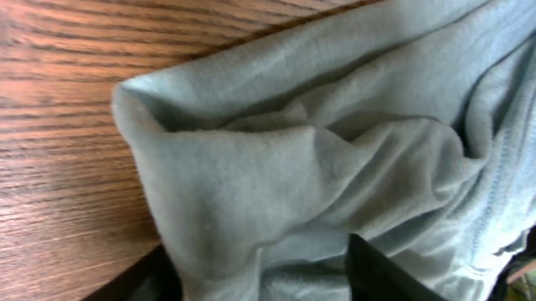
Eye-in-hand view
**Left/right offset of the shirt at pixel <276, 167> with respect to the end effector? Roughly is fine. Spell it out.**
right: three millimetres

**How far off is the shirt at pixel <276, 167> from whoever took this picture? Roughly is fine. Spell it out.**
seventy-six millimetres

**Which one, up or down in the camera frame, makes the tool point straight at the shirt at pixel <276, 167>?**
up

